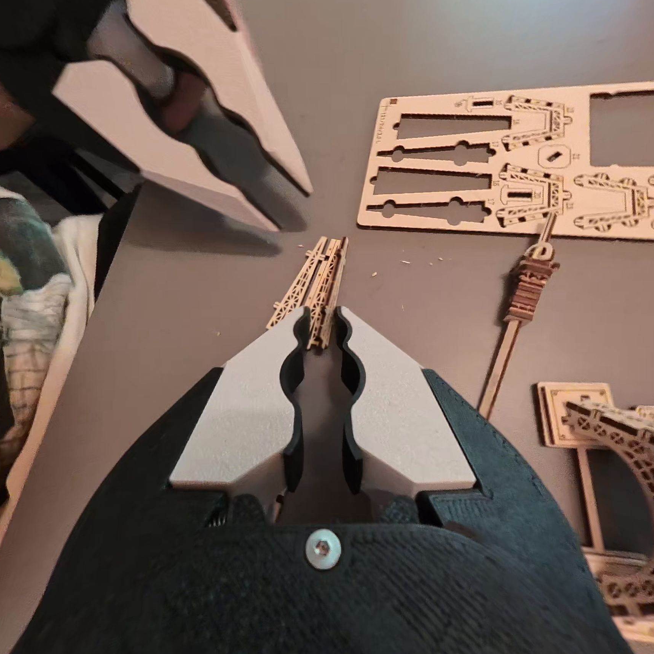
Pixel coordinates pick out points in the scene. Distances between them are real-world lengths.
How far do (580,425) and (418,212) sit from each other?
120 mm

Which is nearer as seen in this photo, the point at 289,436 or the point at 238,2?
the point at 289,436

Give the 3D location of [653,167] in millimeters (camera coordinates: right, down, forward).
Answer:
(151, -74, 147)

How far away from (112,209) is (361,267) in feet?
0.88

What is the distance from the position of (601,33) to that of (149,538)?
11.83 inches

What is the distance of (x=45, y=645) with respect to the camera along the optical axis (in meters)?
0.04

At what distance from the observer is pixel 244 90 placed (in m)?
0.13

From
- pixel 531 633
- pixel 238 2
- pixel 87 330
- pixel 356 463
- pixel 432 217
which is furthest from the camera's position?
pixel 238 2

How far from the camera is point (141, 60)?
147mm

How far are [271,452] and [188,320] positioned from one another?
128mm

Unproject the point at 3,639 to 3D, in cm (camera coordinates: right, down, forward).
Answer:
(-15.3, 14.8, 13.7)

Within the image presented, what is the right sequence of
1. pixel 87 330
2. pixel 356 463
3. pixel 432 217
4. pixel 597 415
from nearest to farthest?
pixel 356 463
pixel 597 415
pixel 432 217
pixel 87 330

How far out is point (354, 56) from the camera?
0.21m

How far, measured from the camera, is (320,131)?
7.77 inches

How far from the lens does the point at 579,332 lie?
0.437ft

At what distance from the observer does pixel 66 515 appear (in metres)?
0.15

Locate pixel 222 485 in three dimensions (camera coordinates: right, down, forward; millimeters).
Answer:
(-22, 33, 62)

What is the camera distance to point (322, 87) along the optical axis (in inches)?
8.22

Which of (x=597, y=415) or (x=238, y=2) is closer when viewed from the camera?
(x=597, y=415)

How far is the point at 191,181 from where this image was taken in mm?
139

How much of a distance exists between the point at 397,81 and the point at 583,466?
22.8 centimetres

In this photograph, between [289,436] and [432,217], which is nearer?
[289,436]
